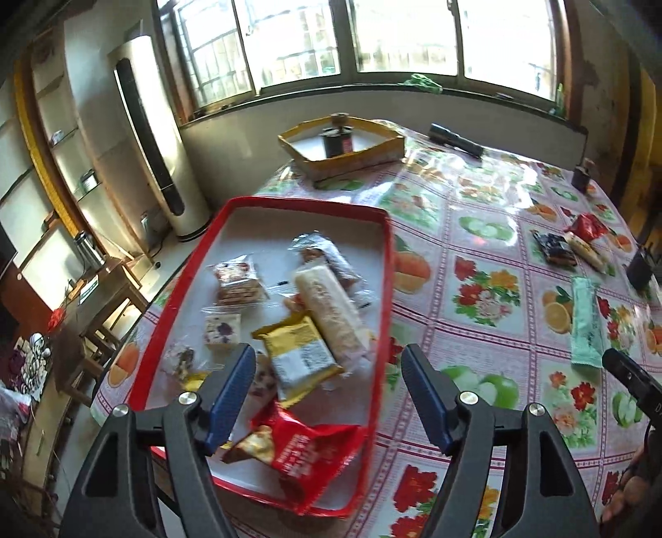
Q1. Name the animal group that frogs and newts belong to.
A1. Amphibians

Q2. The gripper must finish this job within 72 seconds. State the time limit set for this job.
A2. The time limit is 72 seconds.

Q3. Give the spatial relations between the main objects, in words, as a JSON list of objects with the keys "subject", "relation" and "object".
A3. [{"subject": "tray", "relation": "on", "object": "table"}, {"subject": "yellow packet", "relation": "in", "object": "tray"}, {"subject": "yellow packet", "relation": "next to", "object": "long white wrapped item"}, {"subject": "tablecloth", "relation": "under", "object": "tray"}]

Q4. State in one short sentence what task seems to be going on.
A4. The gripper seems to be sorting or picking up packaged snacks around a tray.

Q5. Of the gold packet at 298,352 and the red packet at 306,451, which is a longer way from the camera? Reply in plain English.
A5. Of the two, the gold packet at 298,352 and the red packet at 306,451, the farther is the gold packet.

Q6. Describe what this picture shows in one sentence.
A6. A dark two-fingered gripper reaches over a table with a patterned cloth, where a red-rimmed white tray holds assorted wrapped items in a room with a wide window.

